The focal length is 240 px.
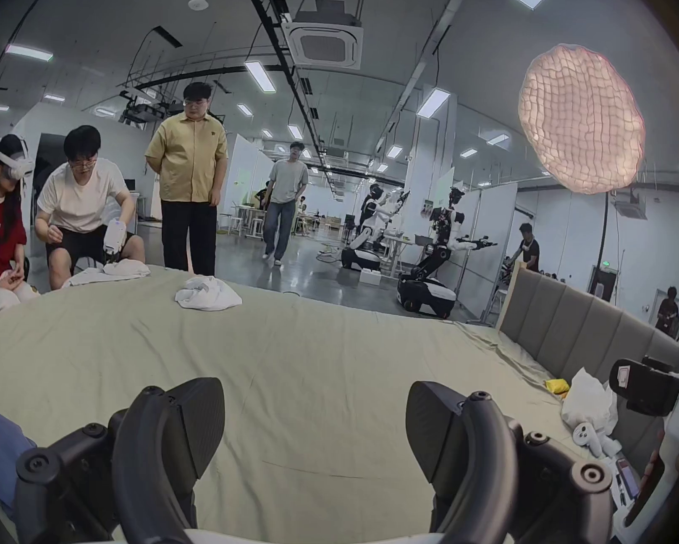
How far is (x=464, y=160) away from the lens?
6094mm

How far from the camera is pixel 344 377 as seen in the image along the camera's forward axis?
54.3cm

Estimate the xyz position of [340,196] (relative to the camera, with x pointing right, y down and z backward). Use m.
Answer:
(0.048, -2.279, -6.935)

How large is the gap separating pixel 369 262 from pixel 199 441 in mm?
4016

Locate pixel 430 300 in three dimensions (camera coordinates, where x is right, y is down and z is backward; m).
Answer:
(1.036, 0.318, -2.571)

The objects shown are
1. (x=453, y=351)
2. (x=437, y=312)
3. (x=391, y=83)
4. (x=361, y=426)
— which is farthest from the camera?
(x=391, y=83)

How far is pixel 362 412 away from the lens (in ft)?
1.425

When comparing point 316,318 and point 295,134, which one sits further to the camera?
point 295,134

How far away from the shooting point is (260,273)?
296.1cm

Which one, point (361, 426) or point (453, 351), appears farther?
point (453, 351)

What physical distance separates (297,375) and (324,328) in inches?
11.04

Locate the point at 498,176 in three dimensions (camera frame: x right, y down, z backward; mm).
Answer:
(5163, -3061, -6248)

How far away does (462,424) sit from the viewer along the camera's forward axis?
64 mm

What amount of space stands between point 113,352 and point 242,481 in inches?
16.73

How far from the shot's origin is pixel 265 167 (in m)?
6.875

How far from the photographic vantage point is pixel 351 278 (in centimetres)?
365.3

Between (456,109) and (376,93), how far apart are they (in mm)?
2204

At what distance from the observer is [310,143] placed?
703.8cm

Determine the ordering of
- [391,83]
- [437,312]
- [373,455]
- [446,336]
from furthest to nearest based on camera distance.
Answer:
[391,83]
[437,312]
[446,336]
[373,455]

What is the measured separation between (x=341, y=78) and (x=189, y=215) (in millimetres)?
6010

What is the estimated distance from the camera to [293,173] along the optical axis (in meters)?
3.365

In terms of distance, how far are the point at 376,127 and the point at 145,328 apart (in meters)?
7.566
